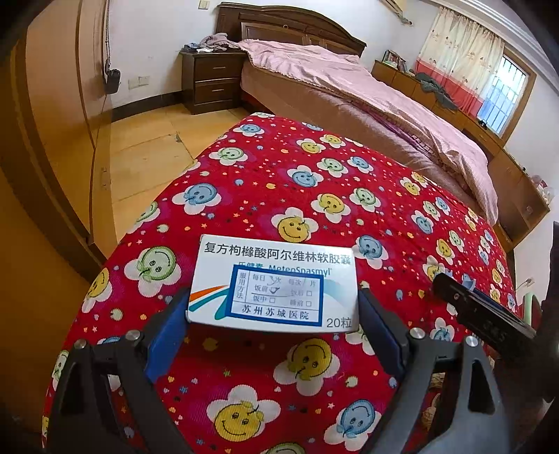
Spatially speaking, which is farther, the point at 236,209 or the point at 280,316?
the point at 236,209

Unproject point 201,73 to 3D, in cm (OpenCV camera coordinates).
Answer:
(-54.5, -114.1, 117.3)

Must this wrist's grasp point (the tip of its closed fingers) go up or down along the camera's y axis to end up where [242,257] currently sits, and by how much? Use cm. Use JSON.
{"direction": "up", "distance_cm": 2.1}

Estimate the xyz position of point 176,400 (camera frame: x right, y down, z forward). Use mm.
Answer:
(-58, 98, 85)

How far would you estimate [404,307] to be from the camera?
0.492ft

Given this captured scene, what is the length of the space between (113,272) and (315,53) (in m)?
2.27

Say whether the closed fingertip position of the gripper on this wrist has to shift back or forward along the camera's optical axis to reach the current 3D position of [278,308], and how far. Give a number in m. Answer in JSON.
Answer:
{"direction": "back", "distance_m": 0.031}

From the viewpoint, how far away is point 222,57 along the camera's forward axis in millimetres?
1146

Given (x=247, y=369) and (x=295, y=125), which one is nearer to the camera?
(x=247, y=369)

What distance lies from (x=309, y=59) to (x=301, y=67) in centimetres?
42.8

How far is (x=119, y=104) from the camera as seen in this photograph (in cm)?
116.7

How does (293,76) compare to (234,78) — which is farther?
(234,78)

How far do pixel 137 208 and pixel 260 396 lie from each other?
3.189 ft

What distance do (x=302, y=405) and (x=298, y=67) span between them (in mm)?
1563

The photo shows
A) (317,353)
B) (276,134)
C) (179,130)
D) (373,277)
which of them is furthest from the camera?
(179,130)

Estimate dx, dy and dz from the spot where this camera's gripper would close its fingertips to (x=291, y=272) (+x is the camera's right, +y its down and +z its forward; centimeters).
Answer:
(0.7, -1.3, -2.0)

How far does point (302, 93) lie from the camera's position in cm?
104.8

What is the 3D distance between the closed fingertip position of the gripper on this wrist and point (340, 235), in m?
0.09

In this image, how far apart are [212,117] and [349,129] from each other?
1056 millimetres

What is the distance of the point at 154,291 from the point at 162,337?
0.06 metres

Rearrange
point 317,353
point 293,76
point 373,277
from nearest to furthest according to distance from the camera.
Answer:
point 317,353, point 373,277, point 293,76

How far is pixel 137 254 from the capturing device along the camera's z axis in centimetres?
13.3

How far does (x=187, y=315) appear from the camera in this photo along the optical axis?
9.2cm

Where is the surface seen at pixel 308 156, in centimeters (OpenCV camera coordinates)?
(3.9, -9.3, 25.6)

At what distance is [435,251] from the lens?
20.1 cm

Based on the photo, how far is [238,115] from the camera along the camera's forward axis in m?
1.50

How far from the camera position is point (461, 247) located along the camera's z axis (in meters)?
0.22
